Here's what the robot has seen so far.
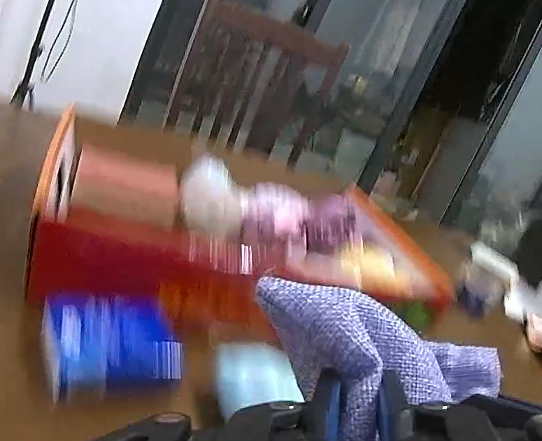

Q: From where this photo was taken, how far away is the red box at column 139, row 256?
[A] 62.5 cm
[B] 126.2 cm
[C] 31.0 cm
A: C
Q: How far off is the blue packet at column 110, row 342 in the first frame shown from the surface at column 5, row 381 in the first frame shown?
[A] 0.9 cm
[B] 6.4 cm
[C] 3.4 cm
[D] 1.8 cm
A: B
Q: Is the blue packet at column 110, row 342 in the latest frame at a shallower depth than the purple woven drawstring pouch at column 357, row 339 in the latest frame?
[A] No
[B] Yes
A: A
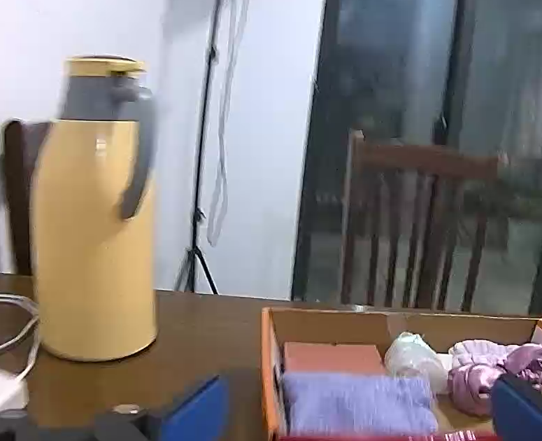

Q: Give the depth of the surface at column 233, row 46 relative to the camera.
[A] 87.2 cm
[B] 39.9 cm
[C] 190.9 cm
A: C
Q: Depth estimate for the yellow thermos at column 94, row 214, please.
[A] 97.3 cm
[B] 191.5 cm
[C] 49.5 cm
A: C
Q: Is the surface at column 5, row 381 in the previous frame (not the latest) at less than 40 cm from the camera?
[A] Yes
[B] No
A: A
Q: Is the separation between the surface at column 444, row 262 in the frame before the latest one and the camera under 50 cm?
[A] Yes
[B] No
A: B
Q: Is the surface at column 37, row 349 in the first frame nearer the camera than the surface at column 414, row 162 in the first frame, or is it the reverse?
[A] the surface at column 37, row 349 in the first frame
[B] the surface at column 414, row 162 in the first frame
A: A
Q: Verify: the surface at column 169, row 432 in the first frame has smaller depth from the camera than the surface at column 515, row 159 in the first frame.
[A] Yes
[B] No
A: A
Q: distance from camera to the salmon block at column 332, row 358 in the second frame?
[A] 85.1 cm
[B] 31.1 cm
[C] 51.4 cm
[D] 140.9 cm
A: C
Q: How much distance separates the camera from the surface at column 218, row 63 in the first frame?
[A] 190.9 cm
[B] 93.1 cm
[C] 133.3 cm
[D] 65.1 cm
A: C
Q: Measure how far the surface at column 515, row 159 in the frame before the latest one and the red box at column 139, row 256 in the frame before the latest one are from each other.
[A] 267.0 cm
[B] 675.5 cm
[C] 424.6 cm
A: A
